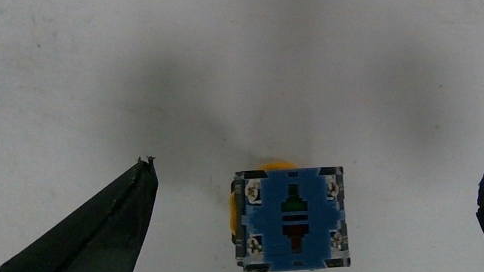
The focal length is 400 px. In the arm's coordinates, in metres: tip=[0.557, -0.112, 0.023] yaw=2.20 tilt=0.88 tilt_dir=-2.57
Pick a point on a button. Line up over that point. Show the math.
Button: at (294, 220)
Going straight down, the gripper lands at: (298, 175)
Error right in the image ≈ -0.001 m
Error up in the image ≈ -0.013 m
Image right, in the arm's axes = (cos(yaw), sin(yaw)) = (cos(2.20), sin(2.20)) = (-0.589, 0.808)
Image up, in the arm's axes = (-sin(yaw), cos(yaw)) = (-0.808, -0.589)
Move = error right × image right + error up × image up = -0.001 × (-0.589, 0.808) + (-0.013) × (-0.808, -0.589) = (0.011, 0.007) m
Target = tip + move = (0.557, -0.112) + (0.011, 0.007) = (0.568, -0.105) m
Length of the move = √(0.011² + 0.007²) = 0.013 m
Lined up before moving (within 0.02 m)? 0.013 < 0.02, so yes
